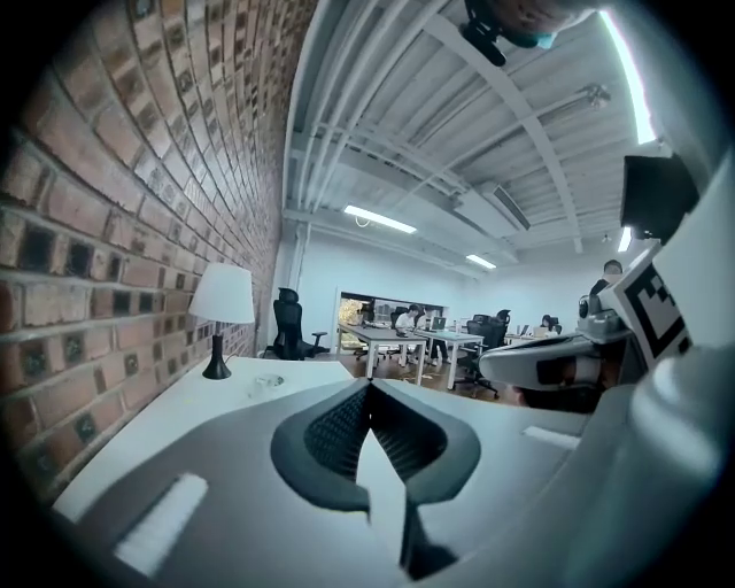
Say which is nearer to the lens: the point at [377, 308] or the tape @ [267, 381]. Answer: The tape @ [267, 381].
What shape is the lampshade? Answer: It is a tapered cone with its top cut off, wider at the bottom than at the top.
Do you think the point at [232, 204] or the point at [498, 210] is closer to the camera? Answer: The point at [232, 204].
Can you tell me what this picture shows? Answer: It is a fisheye view from a robot gripper over a white table, looking out into an office with people, desks and chairs.
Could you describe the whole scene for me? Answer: A gripper with dark, textured fingers fills the foreground, above a white table with a small lamp beside a brick wall. Farther back is a bright office with white desks, black chairs and a few people. Overhead, the ceiling has exposed pipes, beams and long strip lights.
